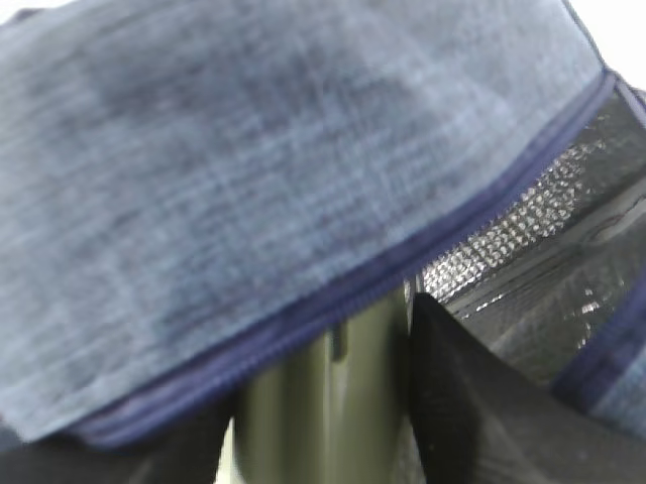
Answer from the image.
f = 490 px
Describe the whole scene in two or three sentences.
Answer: The camera is looking closely at an open fabric bag or pouch with a dark edge trim and a shiny, silvery lining. Dark gripper fingers reach in under the flap, with a blurry olive-green object between them. The background at the top corners is plain white.
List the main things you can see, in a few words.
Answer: Fabric bag with shiny lining, green object, dark gripper fingers
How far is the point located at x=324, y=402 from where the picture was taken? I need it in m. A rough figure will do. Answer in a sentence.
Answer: Seen from the camera, the point located at x=324, y=402 lies at a depth of 0.09 m.
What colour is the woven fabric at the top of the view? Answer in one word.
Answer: Blue
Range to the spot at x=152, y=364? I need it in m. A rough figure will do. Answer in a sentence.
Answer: Along the camera's viewing axis, the spot at x=152, y=364 is 0.07 m out.
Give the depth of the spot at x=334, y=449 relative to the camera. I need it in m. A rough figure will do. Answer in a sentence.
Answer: From the viewpoint of this photo, the spot at x=334, y=449 is 0.09 m away.
